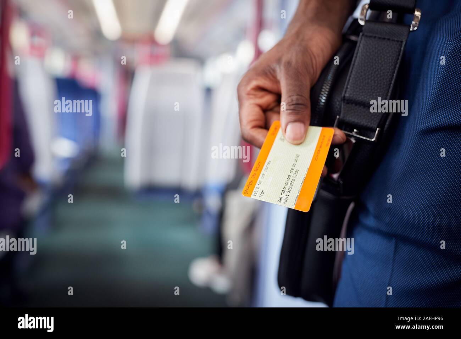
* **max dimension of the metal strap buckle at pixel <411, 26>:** 0.052 meters.
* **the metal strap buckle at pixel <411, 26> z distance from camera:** 0.409 meters.
